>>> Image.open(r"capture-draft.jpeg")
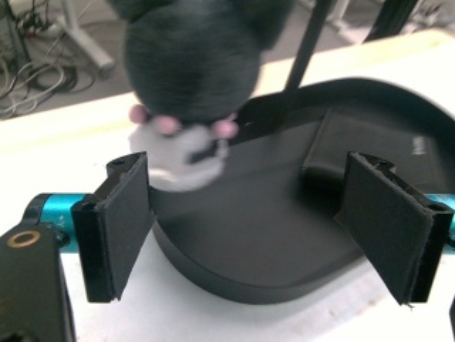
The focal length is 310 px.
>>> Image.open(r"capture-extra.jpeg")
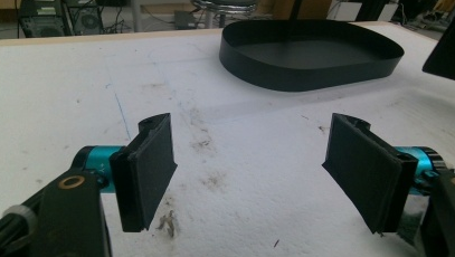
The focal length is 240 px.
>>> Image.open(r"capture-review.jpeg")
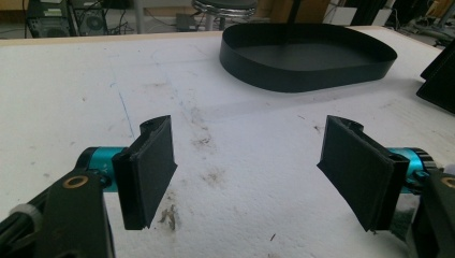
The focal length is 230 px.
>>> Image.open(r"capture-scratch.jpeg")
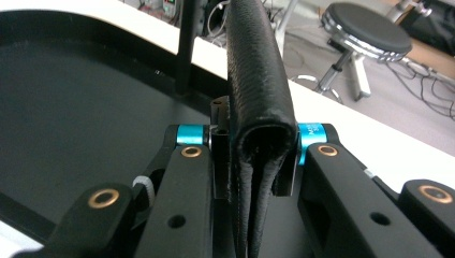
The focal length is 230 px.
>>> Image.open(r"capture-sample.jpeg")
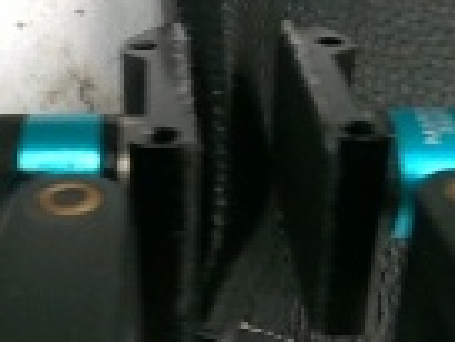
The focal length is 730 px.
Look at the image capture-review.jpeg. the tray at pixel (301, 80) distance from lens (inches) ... 10.9
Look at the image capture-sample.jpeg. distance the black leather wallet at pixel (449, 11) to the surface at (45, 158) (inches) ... 3.3
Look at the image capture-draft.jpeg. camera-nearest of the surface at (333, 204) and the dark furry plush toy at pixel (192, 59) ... dark furry plush toy at pixel (192, 59)
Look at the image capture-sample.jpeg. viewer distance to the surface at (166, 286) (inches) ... 3.3
